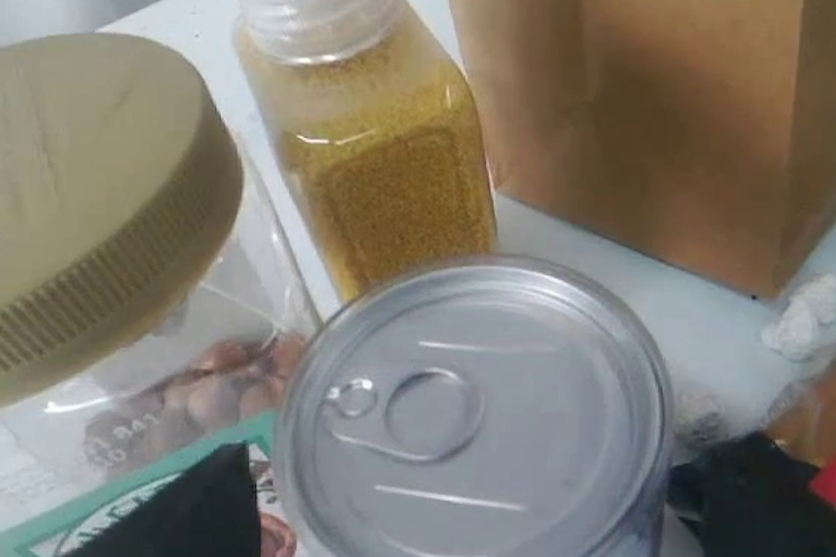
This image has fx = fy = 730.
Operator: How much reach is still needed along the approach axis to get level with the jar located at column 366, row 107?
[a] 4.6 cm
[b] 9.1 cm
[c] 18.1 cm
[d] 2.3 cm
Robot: b
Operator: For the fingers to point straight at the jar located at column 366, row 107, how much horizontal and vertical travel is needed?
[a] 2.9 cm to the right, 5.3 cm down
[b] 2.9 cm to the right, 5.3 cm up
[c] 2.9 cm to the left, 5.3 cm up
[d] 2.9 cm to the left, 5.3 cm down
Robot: c
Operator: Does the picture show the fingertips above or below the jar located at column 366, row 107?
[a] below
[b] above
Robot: a
